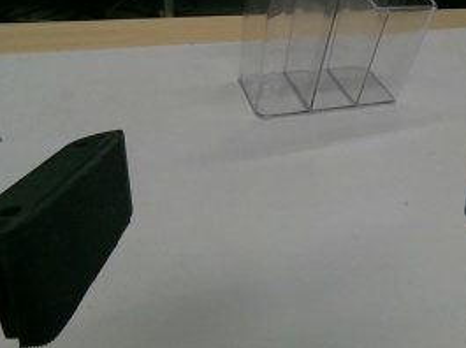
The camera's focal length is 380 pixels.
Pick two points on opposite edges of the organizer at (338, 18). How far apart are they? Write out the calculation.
Actual size ≈ 13.3 cm
Opposite edges: (243, 32), (422, 39)
Size in pixels = √((422 − 243)² + (39 − 32)²) = 179 px
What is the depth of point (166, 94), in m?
0.30
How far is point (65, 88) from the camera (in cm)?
28.4
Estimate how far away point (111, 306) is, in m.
0.17
